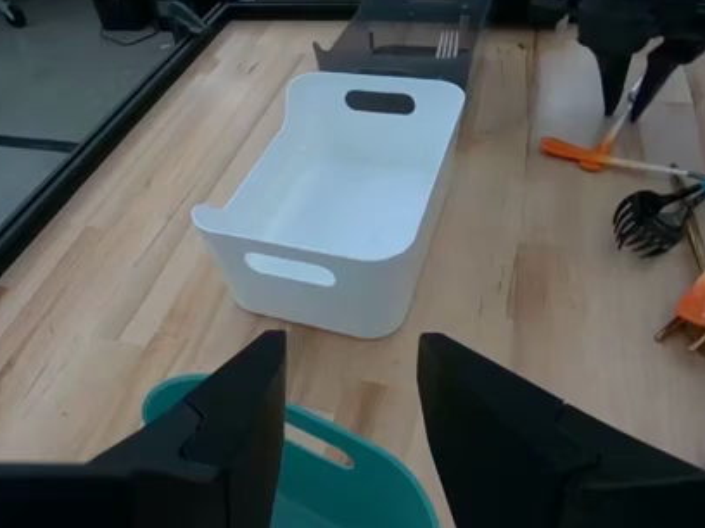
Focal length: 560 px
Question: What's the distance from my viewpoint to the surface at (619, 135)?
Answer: 50 cm.

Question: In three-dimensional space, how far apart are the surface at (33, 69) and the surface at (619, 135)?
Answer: 314 cm.

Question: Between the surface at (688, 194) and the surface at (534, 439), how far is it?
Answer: 42 cm.

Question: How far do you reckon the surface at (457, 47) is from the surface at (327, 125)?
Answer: 23 cm.

